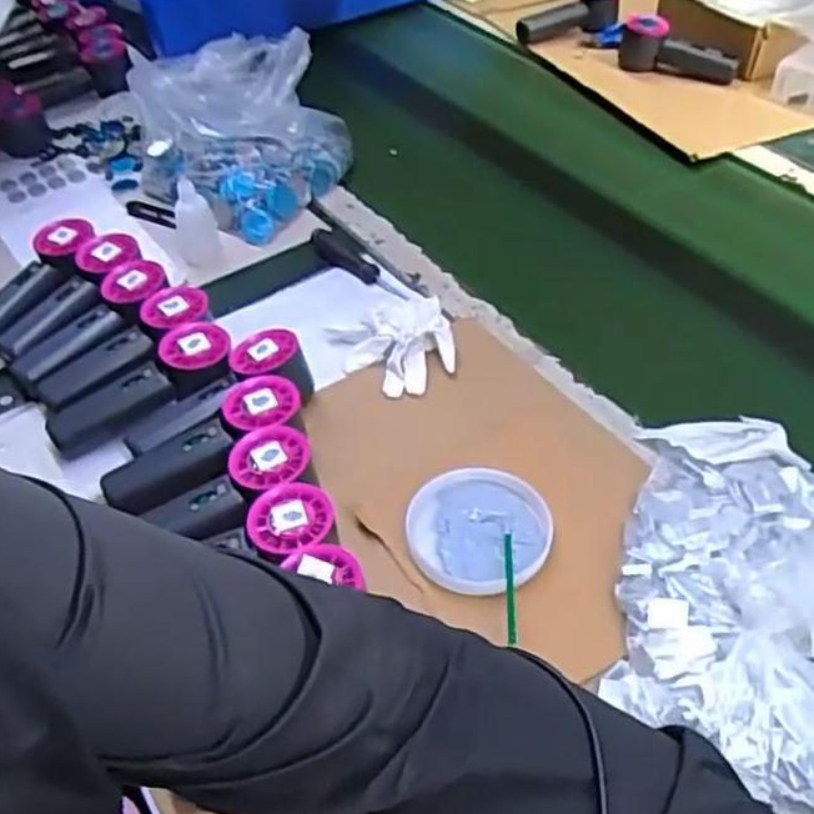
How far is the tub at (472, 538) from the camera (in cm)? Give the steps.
Edge pixels: (405, 531), (553, 531)
Real span ≈ 10.5 cm
Span in pixels = 553 - 405 = 148 px
Focal length ≈ 840 px
Distance = focal length * real span / span in pixels = 840 * 10.5 / 148 = 59.6 cm
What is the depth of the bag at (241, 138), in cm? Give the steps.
Edge pixels: (142, 142), (352, 142)
Real span ≈ 23.1 cm
Span in pixels = 352 - 142 = 210 px
Distance = focal length * real span / span in pixels = 840 * 23.1 / 210 = 92.4 cm
